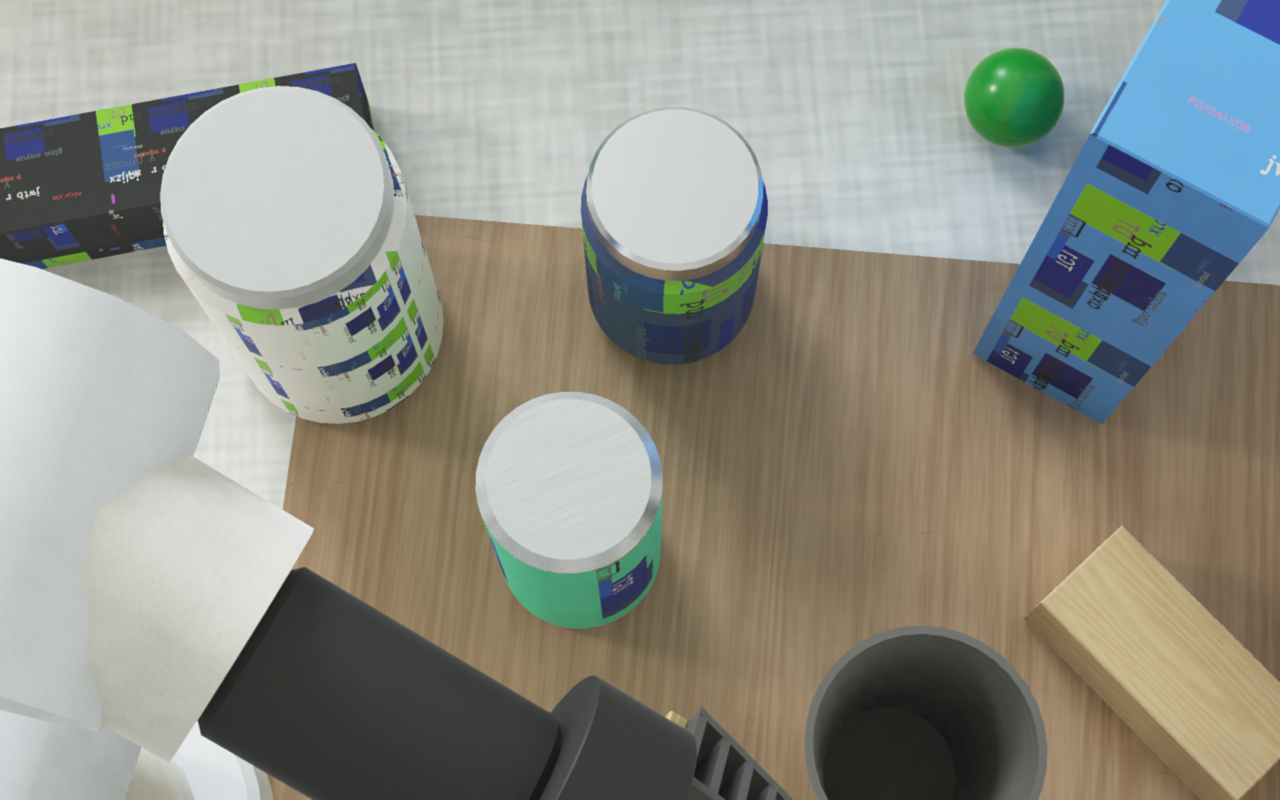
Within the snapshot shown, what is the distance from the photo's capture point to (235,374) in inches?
31.27

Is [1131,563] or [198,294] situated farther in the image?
[1131,563]

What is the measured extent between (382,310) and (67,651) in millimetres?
288

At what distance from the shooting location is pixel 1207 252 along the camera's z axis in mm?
608

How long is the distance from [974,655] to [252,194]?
301 millimetres

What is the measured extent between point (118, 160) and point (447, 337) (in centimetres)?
15.4

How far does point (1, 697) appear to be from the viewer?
0.41 meters

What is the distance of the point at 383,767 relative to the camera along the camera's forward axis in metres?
0.44

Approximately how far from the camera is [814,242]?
2.659 ft

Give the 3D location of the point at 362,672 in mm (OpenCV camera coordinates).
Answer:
(-66, 64, 441)

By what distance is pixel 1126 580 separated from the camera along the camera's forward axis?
2.395 ft

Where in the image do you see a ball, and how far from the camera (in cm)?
[1014, 97], 78.5 cm

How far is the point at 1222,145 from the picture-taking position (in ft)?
1.91

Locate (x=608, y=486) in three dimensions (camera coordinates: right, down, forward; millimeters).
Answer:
(-11, 30, 653)

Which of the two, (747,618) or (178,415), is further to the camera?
(747,618)

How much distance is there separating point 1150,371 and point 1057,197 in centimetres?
18.7

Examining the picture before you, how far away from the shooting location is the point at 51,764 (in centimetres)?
53.7

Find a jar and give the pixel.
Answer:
(304, 252)

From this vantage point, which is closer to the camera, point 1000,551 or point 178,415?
point 178,415
